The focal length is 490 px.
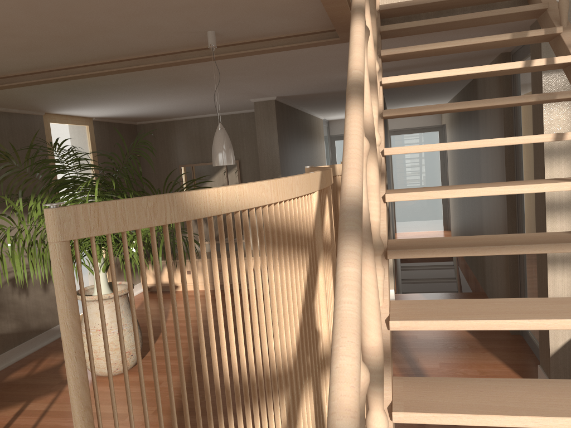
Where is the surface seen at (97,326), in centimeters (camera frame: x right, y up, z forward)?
(-153, -91, 402)

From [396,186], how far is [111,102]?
6.51 meters

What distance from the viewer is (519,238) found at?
1.65 metres

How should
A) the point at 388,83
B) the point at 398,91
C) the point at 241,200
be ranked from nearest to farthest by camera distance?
the point at 241,200 → the point at 388,83 → the point at 398,91

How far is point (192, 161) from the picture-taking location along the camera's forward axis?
709 centimetres

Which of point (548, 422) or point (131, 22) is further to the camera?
point (131, 22)

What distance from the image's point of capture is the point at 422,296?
223 inches

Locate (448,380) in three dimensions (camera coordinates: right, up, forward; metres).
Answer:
(0.47, -0.48, 1.42)

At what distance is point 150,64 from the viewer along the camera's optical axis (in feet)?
11.1

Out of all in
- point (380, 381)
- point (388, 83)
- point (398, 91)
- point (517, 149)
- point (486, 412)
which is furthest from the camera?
point (398, 91)

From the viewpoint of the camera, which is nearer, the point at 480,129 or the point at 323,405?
the point at 323,405

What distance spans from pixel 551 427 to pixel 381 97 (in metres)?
1.59

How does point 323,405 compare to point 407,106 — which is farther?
point 407,106

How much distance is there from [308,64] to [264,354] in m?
3.15

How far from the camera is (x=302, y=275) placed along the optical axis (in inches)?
47.6

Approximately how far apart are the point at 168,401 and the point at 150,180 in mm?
4253

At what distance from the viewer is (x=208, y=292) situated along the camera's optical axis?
905 millimetres

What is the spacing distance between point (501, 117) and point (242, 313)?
10.9 ft

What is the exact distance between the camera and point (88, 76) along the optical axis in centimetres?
357

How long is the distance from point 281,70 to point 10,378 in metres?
3.51

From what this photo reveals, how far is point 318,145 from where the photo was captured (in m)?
8.56

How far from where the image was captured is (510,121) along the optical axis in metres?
4.10

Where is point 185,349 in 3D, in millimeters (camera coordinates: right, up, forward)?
(-934, -1268, 4638)
